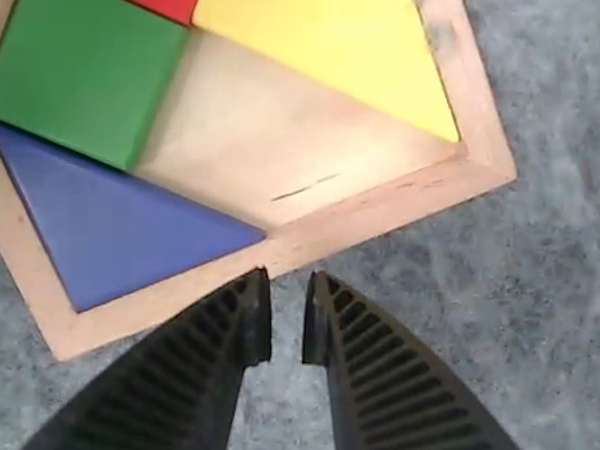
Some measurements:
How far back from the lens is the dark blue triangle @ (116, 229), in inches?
5.6 in

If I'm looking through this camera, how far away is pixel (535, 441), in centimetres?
17.0 cm

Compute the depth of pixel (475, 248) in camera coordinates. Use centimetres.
15.8 cm

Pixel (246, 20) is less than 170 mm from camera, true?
yes

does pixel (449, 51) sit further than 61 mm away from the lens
yes

